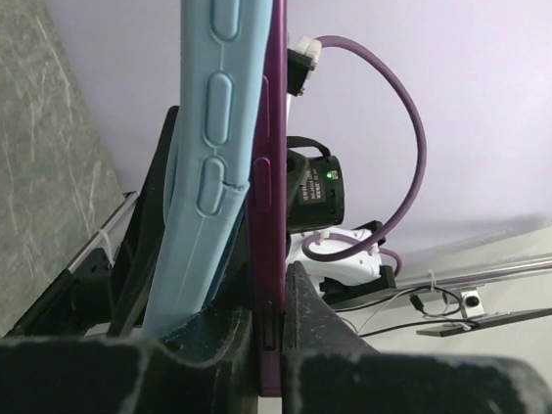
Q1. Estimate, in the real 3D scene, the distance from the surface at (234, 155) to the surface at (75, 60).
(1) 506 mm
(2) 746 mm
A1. (2) 746 mm

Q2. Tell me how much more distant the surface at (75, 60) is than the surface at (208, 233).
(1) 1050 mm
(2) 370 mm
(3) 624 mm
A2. (3) 624 mm

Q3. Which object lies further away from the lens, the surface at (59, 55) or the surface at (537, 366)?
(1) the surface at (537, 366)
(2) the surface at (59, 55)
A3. (1) the surface at (537, 366)

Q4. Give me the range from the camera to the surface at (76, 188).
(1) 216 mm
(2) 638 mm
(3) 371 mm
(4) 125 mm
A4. (2) 638 mm

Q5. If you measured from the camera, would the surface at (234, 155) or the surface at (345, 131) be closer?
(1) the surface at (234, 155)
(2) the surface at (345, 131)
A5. (1) the surface at (234, 155)

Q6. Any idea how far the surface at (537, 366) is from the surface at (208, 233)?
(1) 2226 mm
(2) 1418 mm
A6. (2) 1418 mm

